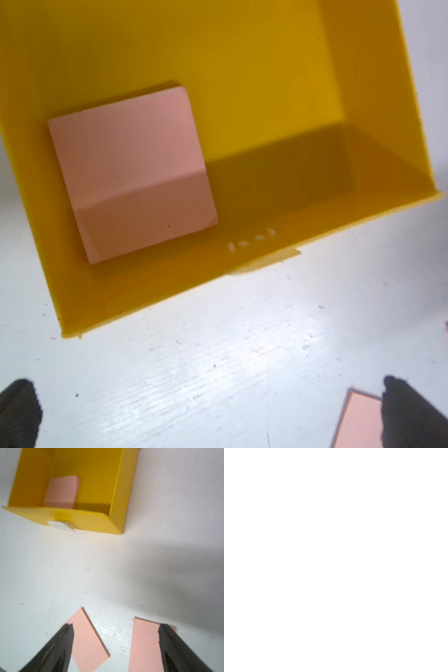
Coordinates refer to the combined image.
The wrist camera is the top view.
How much distance separates the camera from the bottom drawer located at (x=399, y=108), in cm? A rough figure will do. 18 centimetres.
If I'm looking through this camera, how far away is the point at (x=427, y=17), in cm? A rough figure will do. 24 centimetres.
Work out how far the bottom drawer located at (x=399, y=108) is from the point at (x=42, y=143). In cm, please. A rough figure will do. 19 centimetres.
Please report the distance between the lens and the point at (x=42, y=143). In cm, please. A rough figure will do. 18 centimetres.
Depth of the point at (x=387, y=265) from the viewer, in cm? A rough figure will do. 25 centimetres.
